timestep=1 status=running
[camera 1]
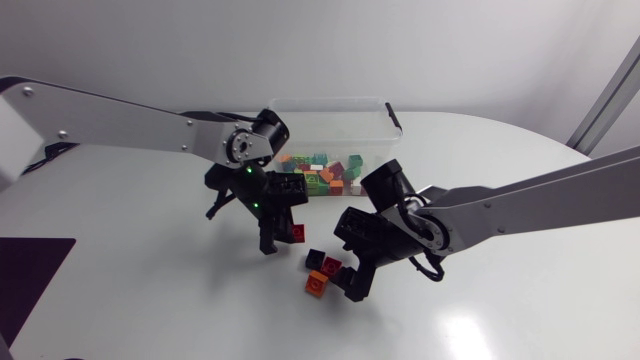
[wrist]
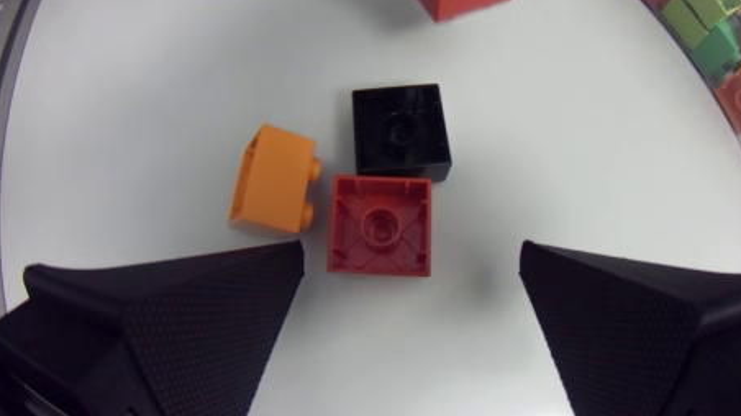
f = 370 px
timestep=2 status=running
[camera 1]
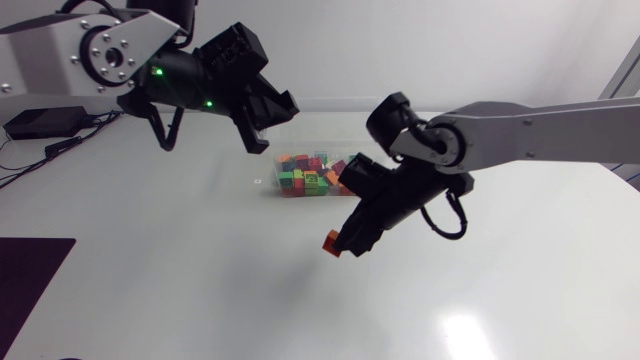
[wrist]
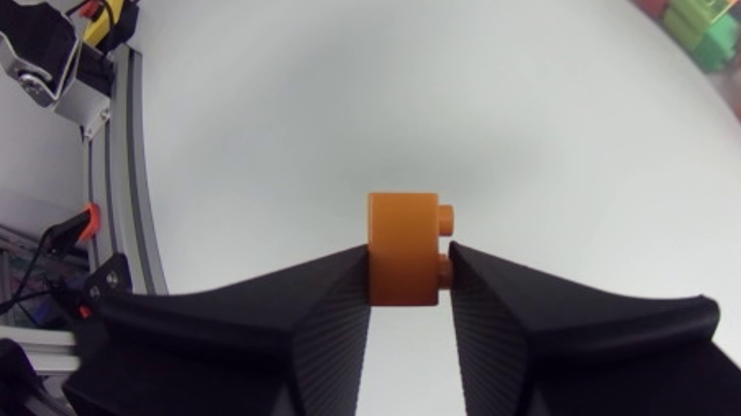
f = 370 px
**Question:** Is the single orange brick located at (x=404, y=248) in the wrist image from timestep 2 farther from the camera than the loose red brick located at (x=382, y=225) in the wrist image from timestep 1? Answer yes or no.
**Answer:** no

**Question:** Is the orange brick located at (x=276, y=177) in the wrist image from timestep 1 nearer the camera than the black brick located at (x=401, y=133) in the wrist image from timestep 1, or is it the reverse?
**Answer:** the orange brick

